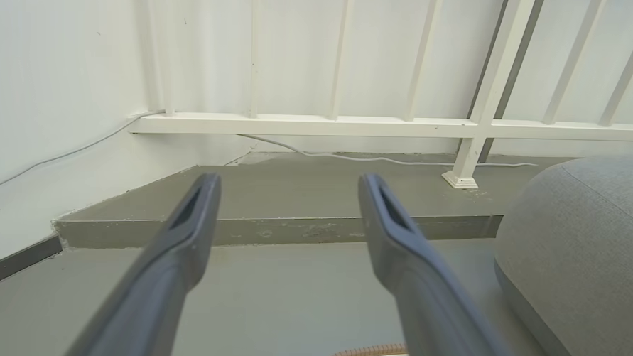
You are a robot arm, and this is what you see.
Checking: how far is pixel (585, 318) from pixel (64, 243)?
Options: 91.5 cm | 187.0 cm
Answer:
91.5 cm
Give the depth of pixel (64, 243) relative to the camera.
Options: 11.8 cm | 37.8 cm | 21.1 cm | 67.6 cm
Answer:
67.6 cm
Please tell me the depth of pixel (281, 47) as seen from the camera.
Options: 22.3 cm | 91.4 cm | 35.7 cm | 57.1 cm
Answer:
91.4 cm
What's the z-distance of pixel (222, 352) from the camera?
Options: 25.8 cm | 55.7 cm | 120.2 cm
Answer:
55.7 cm
